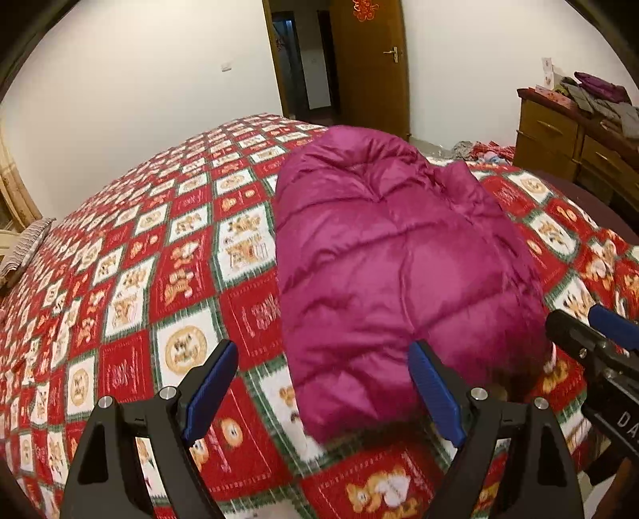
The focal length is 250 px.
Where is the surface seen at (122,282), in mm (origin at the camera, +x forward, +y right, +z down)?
(252, -267, 7)

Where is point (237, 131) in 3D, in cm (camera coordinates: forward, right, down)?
(65.2, -26.5, -45.7)

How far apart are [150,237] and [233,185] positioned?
16.0 cm

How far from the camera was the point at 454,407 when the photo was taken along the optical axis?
63 millimetres

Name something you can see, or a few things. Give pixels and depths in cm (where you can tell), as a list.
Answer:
- red checked quilt (132,288): 24.0 cm
- wooden door (369,67): 180.7 cm
- magenta puffer jacket (395,272)

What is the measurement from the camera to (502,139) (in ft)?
3.87

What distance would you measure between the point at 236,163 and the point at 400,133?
2.20 m

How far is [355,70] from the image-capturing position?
1979mm

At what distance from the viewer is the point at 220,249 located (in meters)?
0.26

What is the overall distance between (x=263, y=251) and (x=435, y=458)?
235mm

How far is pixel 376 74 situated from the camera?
179.5 centimetres

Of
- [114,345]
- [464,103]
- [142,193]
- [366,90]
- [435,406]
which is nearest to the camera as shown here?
[435,406]

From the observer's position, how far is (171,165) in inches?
21.75

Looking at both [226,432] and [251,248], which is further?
[251,248]

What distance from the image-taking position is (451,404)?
0.214ft

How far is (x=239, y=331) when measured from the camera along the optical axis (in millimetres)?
188

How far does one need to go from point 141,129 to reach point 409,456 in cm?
222.4

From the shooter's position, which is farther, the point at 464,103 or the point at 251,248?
the point at 464,103
